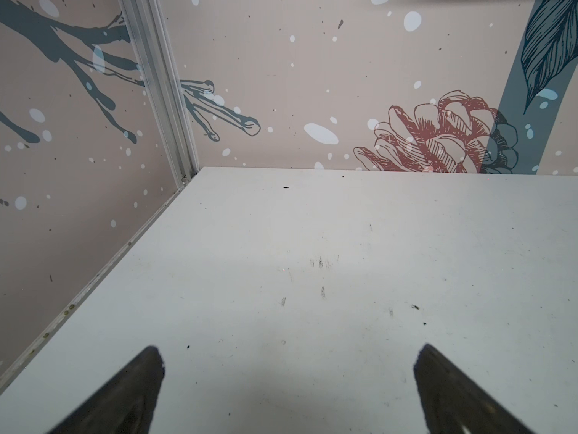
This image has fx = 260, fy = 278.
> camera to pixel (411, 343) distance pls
It's 0.214 meters away.
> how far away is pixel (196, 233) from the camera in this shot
It's 0.336 meters away.
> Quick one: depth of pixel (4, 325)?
The depth is 0.254 meters.
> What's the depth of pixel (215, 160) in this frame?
Approximately 0.519 meters.
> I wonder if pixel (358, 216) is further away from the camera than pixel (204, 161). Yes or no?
no
